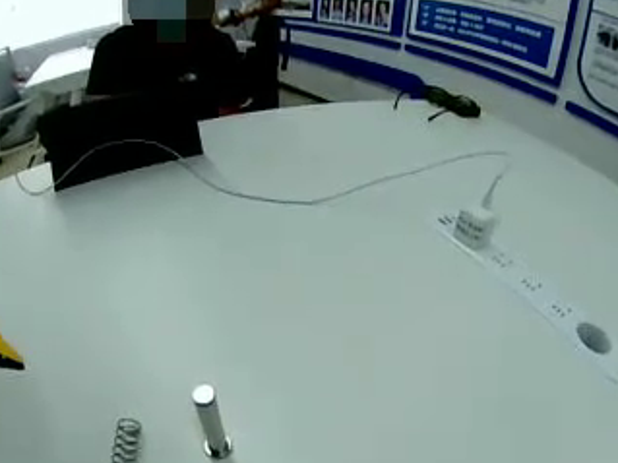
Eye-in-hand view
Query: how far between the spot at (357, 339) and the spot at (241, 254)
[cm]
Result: 14.4 cm
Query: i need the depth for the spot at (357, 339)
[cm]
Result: 29.4 cm
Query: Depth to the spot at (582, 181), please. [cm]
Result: 67.2 cm
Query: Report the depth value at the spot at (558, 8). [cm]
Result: 157.9 cm
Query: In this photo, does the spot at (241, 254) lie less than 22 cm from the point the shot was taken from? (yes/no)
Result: no
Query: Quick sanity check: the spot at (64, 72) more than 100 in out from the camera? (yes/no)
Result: no
